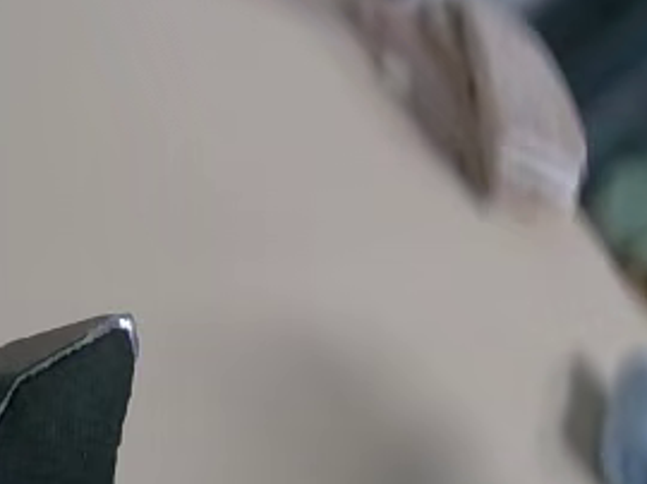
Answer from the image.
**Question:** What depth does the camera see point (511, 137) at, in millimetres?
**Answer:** Roughly 617 mm.

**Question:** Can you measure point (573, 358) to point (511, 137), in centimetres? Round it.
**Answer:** Roughly 15 cm.

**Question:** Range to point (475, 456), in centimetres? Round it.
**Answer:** Roughly 39 cm.

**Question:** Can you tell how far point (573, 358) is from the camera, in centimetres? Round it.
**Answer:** Roughly 56 cm.

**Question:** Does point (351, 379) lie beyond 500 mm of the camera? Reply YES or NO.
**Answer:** NO.

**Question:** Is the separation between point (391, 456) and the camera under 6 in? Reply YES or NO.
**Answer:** NO.

